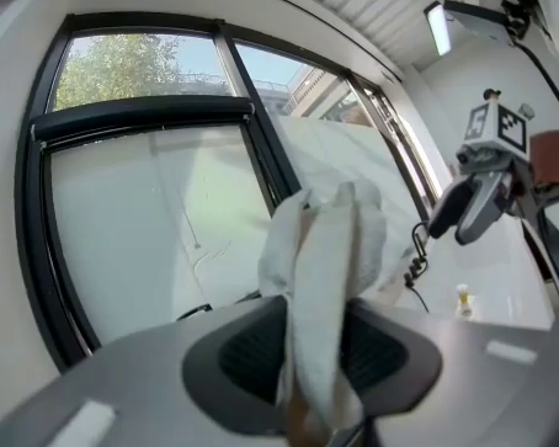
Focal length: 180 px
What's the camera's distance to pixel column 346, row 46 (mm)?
1314
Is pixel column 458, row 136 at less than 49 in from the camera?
no
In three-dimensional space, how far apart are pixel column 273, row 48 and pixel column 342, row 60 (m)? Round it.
0.90
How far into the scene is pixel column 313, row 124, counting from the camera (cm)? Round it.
108
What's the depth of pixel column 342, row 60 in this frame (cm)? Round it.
151
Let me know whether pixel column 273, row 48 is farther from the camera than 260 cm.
no
